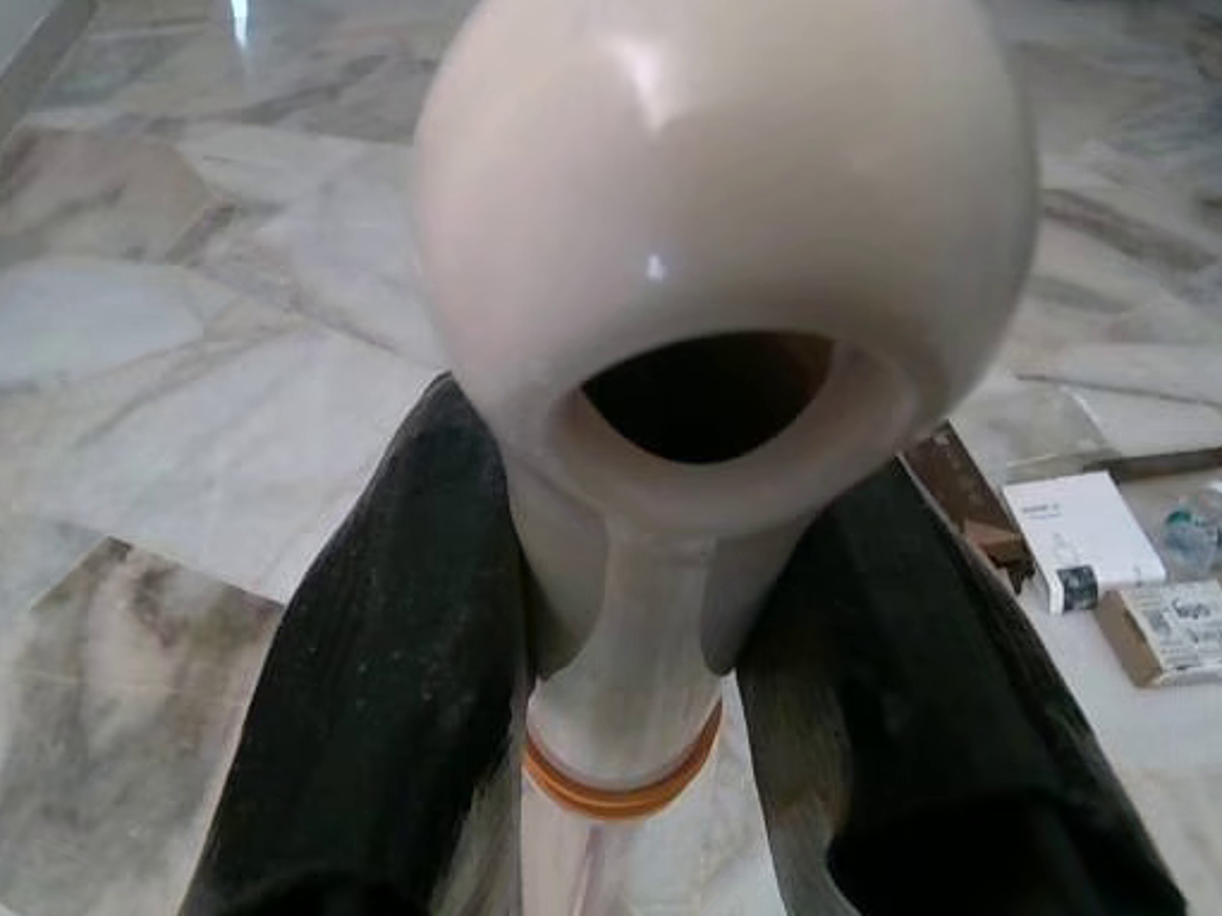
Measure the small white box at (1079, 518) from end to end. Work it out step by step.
Physical size ≈ 11.9 cm
Opposite edges: (1064, 477), (1107, 589)
Size in pixels = sqrt((1107 - 1064)^2 + (589 - 477)^2) = 120 px
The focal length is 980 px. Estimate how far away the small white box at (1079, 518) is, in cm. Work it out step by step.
Distance from the camera = focal length * physical size / size in pixels = 980 * 11.9 / 120 = 97.2 cm
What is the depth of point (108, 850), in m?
0.774
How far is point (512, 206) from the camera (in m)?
0.064
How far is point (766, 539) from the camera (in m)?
0.064
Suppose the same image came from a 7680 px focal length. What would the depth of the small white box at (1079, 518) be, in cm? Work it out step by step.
Distance from the camera = focal length * physical size / size in pixels = 7680 * 11.9 / 120 = 761.6 cm
